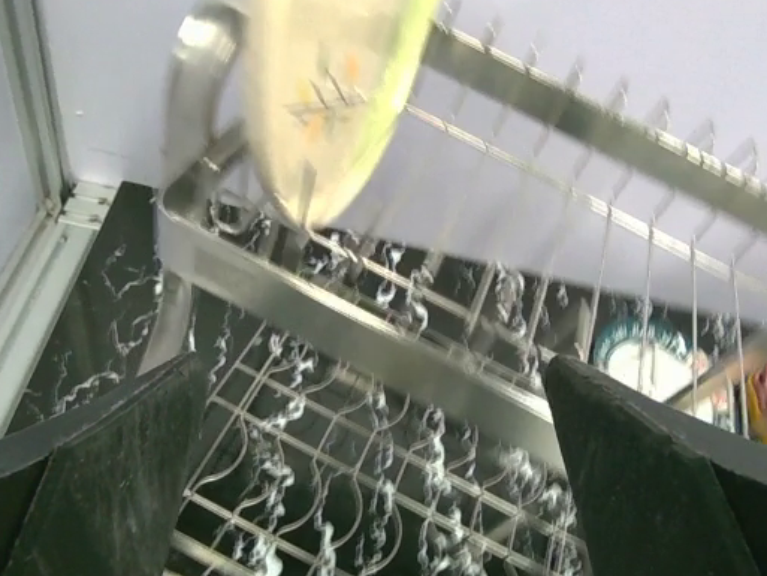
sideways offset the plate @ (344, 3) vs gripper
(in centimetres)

It comes to 1.7 cm to the left.

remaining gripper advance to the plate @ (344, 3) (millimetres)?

158 mm forward.

